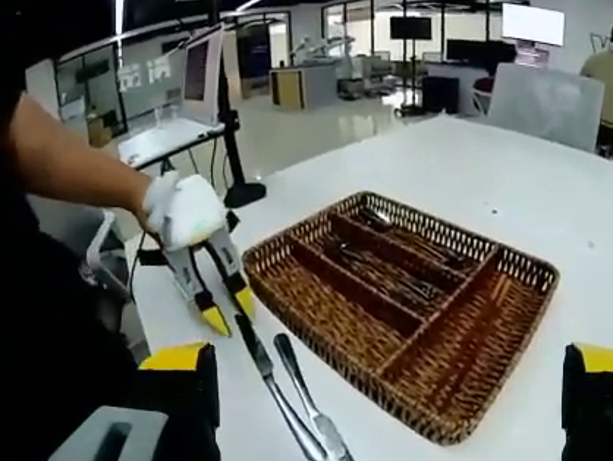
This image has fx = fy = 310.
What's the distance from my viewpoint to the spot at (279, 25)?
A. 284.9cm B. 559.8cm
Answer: B
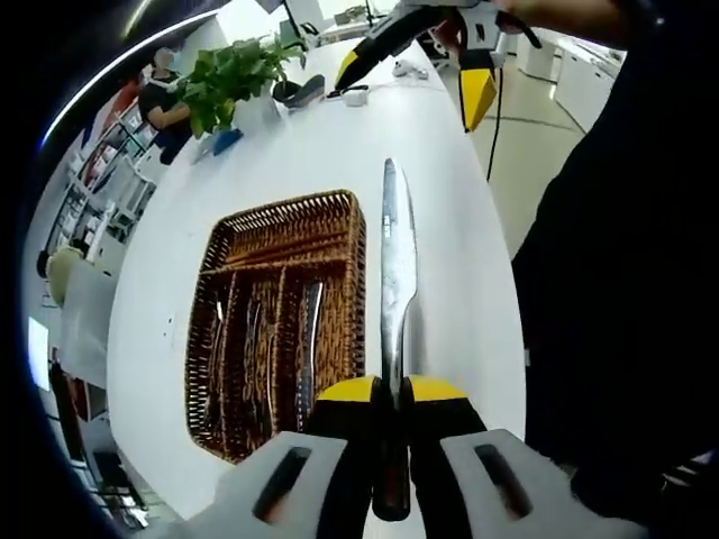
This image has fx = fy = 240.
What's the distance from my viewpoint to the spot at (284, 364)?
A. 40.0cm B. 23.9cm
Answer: B
